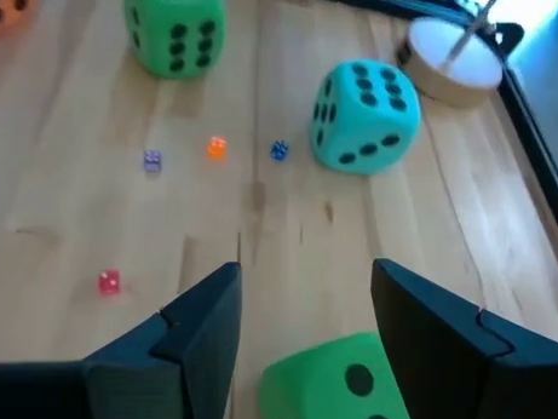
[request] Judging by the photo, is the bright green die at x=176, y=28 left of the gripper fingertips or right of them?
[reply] left
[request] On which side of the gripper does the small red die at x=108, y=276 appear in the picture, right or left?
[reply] left
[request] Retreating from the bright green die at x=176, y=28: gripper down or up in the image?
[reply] down
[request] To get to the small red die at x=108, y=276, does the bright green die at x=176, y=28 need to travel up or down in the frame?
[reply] down
